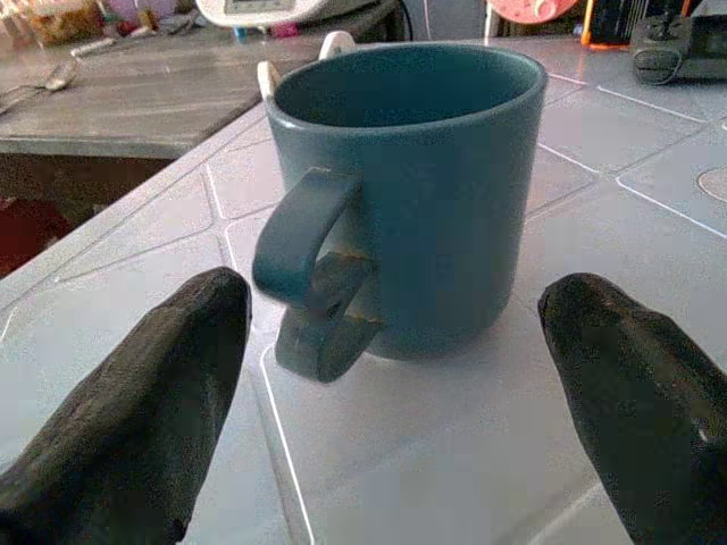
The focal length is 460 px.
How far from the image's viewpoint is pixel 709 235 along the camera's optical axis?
21.5cm

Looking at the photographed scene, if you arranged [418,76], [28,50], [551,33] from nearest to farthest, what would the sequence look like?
1. [418,76]
2. [551,33]
3. [28,50]

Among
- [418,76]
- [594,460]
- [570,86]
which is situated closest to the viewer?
[594,460]

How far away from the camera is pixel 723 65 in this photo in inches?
13.51

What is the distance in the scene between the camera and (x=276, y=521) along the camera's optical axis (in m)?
0.13

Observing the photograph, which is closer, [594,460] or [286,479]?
[594,460]

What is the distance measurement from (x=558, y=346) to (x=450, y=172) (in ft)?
0.15

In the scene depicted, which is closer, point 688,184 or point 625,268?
point 625,268

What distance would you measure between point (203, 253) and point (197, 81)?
1.304ft

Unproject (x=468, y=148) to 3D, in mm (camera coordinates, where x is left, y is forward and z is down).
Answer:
(-25, 107, -28)

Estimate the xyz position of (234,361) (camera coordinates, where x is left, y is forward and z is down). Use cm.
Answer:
(2.5, 9.1, 1.9)

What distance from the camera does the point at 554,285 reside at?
0.318 ft

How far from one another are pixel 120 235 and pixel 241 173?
0.09m

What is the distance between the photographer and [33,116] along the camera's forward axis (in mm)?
523

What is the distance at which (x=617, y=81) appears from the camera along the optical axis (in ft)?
1.30

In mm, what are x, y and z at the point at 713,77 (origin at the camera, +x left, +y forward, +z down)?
(-270, 353, -146)

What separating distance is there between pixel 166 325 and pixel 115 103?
55.5 cm

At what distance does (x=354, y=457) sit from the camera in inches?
5.60

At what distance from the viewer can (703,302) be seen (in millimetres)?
182

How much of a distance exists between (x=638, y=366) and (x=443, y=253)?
0.06m

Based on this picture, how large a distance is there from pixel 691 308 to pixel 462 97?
0.398 ft

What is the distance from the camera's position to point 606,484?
0.257 feet
